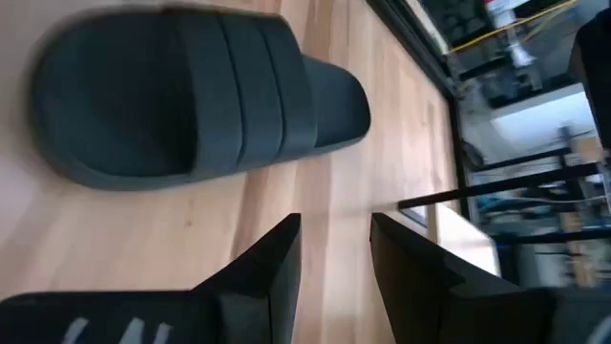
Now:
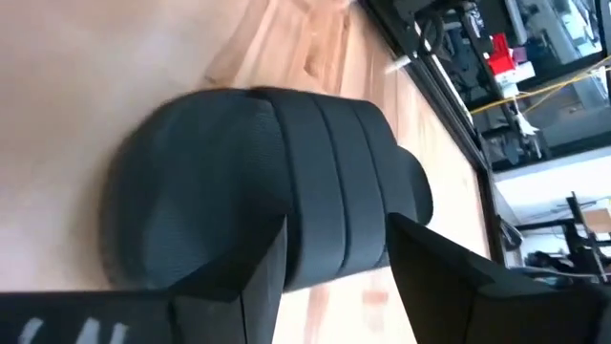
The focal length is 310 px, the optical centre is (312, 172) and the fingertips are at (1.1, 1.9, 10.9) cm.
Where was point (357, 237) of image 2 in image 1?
[254, 129]
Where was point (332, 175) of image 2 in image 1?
[227, 77]
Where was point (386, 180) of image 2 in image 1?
[285, 83]
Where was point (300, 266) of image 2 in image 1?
[200, 149]
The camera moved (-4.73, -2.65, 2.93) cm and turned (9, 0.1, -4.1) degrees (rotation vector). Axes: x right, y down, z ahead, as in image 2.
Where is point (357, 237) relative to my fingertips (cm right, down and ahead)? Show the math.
Match in image 1: (254, 129)
Lens distortion: small
With the camera's turn undone = (254, 129) rotated by (-9, -0.1, 4.1) degrees = (255, 174)
Shift in x = 255 - 357 = -102 px
Pixels from centre = 255 - 312 = -57 px
Depth = (focal length * move right - pixels from centre * move ahead) / shift = (310 * (-4.73) - (-57) * 2.93) / (-102) = (-1466.3 - (-167.01)) / (-102) = -1299.29 / (-102) = 12.7 cm
Right of the camera = (x - centre x) * depth / focal length = (357 - 312) * 12.7 / 310 = 1.8 cm
Down from the camera = (y - centre y) * depth / focal length = (237 - 172) * 12.7 / 310 = 2.7 cm
Offset = (right, down, depth) - fingertips = (1.8, 2.7, 12.7) - (1.1, 1.9, 10.9) = (0.7, 0.8, 1.8) cm
Between the fingers? maybe
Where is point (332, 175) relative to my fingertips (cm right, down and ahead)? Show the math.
Match in image 1: (227, 77)
Lens distortion: small
With the camera's turn undone = (227, 77) rotated by (-9, -0.1, 4.1) degrees = (235, 123)
Shift in x = 235 - 332 = -97 px
Pixels from centre = 235 - 312 = -77 px
Depth = (focal length * move right - pixels from centre * move ahead) / shift = (310 * (-4.73) - (-77) * 2.93) / (-97) = (-1466.3 - (-225.61)) / (-97) = -1240.69 / (-97) = 12.8 cm
Right of the camera = (x - centre x) * depth / focal length = (332 - 312) * 12.8 / 310 = 0.8 cm
Down from the camera = (y - centre y) * depth / focal length = (175 - 172) * 12.8 / 310 = 0.1 cm
Offset = (right, down, depth) - fingertips = (0.8, 0.1, 12.8) - (1.1, 1.9, 10.9) = (-0.3, -1.8, 1.9) cm
Between the fingers? no
